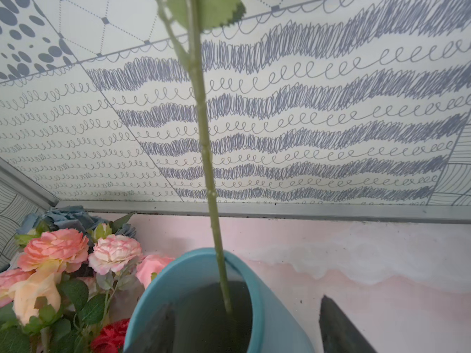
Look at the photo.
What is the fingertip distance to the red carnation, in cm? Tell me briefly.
Around 28.0 centimetres to the red carnation.

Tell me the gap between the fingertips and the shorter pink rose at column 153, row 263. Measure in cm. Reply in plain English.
Around 27.3 centimetres to the shorter pink rose at column 153, row 263.

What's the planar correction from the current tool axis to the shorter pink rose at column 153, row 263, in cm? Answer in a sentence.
The in-plane displacement from the gripper axis to the shorter pink rose at column 153, row 263 amounts to 12.7 centimetres left and 16.0 centimetres down.

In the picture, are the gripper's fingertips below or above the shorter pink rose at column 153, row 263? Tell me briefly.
In the picture, the gripper's fingertips are below the shorter pink rose at column 153, row 263.

